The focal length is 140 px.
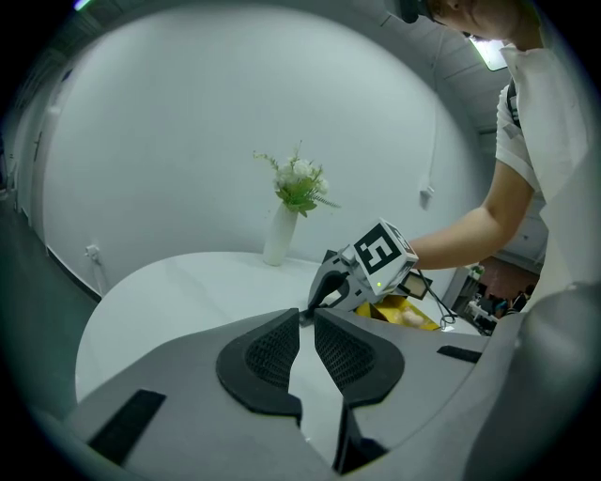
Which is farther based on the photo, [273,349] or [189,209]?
[189,209]

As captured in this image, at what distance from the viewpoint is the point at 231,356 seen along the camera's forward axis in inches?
1.89

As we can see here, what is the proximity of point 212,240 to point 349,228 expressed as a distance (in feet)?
1.899

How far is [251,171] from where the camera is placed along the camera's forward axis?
1.561 feet

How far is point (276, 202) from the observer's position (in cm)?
52.3

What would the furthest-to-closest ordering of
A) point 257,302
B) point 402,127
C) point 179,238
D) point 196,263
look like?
point 402,127 → point 179,238 → point 196,263 → point 257,302

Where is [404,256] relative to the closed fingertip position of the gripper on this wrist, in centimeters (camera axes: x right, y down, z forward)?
(10.9, -3.5, 3.5)

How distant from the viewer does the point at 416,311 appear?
0.318 m

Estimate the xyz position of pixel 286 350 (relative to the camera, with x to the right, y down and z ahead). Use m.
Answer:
(-0.012, 0.079, 0.086)

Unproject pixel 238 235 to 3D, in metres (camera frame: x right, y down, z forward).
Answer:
(-0.252, -0.019, 0.523)

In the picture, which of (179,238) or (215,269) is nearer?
(215,269)

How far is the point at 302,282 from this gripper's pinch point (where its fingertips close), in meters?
0.287

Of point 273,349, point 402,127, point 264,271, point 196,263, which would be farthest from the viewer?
point 402,127

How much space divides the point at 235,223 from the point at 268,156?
0.280m

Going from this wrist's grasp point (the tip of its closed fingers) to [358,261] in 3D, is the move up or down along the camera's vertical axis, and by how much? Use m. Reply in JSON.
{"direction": "up", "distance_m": 0.023}

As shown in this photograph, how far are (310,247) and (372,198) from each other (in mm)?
364

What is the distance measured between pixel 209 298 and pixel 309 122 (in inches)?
25.59

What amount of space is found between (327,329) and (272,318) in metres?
0.038

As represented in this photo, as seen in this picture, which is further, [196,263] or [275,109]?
[275,109]

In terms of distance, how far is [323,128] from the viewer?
1.593 feet

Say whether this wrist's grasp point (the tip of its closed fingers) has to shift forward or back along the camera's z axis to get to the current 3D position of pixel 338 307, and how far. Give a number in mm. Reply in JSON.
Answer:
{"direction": "forward", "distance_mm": 110}

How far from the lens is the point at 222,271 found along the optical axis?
0.296 metres

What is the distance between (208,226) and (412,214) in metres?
1.006

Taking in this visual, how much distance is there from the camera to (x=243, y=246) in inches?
21.10

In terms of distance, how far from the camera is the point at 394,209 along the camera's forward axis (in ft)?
2.119

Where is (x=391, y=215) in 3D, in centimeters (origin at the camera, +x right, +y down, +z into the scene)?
(44.2, -12.5, 65.0)

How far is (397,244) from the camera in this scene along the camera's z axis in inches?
6.04
